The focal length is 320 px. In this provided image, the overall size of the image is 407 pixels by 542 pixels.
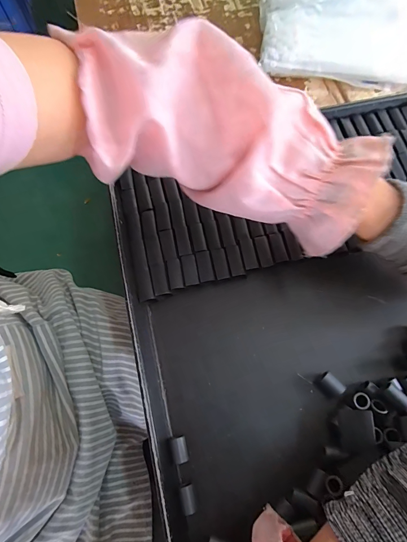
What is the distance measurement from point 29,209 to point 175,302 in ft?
3.789

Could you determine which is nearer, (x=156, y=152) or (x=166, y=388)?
(x=156, y=152)

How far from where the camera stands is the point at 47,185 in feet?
4.041

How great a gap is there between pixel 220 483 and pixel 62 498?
0.675ft

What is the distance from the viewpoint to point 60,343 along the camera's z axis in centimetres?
38.3

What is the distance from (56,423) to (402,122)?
51.9 centimetres

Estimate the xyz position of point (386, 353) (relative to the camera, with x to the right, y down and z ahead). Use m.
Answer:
(0.170, 0.078, 0.287)

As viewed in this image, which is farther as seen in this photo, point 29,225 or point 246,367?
point 29,225

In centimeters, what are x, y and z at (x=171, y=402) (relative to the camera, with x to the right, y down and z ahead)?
(-2.8, 11.9, 27.5)

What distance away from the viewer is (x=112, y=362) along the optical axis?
15.17 inches

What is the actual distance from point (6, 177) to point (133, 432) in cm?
112.3

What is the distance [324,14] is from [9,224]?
1.200 m

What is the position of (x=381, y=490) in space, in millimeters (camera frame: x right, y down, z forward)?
(95, 117, 159)

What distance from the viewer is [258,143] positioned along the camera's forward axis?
8.09 inches

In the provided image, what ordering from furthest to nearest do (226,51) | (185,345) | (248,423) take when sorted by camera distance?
(185,345), (248,423), (226,51)

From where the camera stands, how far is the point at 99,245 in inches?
50.68

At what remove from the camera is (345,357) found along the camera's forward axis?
0.286m

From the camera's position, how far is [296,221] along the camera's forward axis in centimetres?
25.6

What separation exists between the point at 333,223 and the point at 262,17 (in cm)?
37.0

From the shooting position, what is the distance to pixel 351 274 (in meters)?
0.310

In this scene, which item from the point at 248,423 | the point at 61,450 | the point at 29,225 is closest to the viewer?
the point at 248,423

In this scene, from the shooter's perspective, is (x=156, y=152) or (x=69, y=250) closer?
(x=156, y=152)

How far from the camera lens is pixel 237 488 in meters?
0.242
